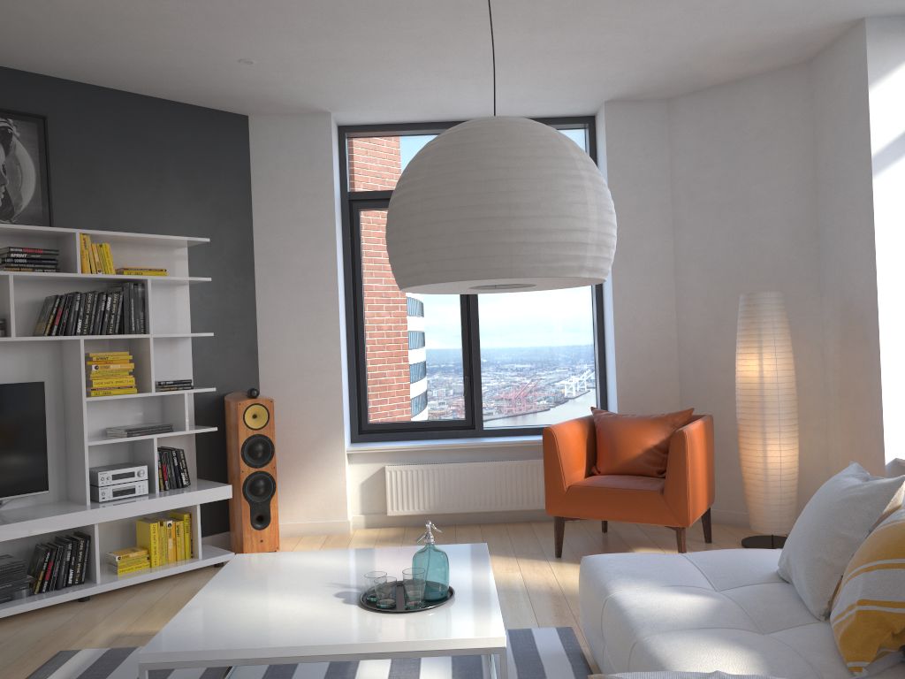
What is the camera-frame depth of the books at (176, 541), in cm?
479.0
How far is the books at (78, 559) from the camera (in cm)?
438.2
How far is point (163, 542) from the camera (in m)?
4.695
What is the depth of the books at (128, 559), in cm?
459.5
